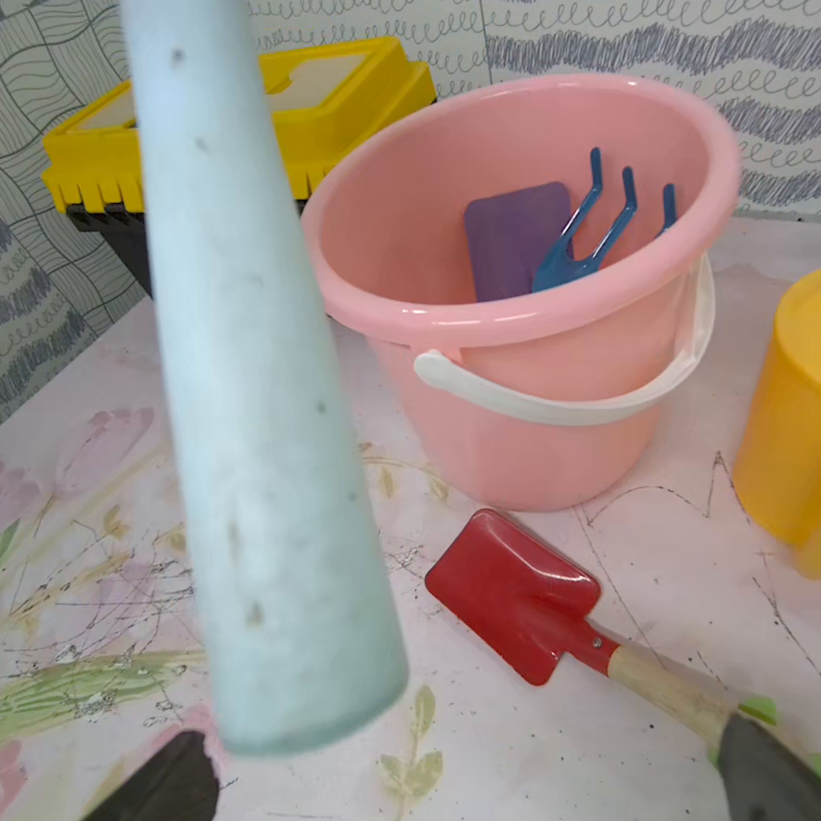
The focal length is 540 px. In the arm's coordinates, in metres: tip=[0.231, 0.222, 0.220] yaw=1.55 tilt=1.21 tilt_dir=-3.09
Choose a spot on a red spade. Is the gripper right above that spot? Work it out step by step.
Red spade: at (513, 594)
Spot straight below the gripper: (463, 757)
Error right in the image ≈ -0.008 m (as if seen from straight overhead; perspective puts the point's pixel right of the landing spot)
Error up in the image ≈ 0.135 m
Image right, in the arm's axes = (cos(yaw), sin(yaw)) = (cos(1.55), sin(1.55)) = (0.021, 1.000)
Image up, in the arm's axes = (-sin(yaw), cos(yaw)) = (-1.000, 0.021)
Move = error right × image right + error up × image up = -0.008 × (0.021, 1.000) + 0.135 × (-1.000, 0.021) = (-0.135, -0.005) m
Goal = tip + move = (0.231, 0.222) + (-0.135, -0.005) = (0.096, 0.217) m
Distance to move = √((-0.135)² + (-0.005)²) = 0.135 m
Lined up (within 0.02 m)? 0.135 ≥ 0.02, so no
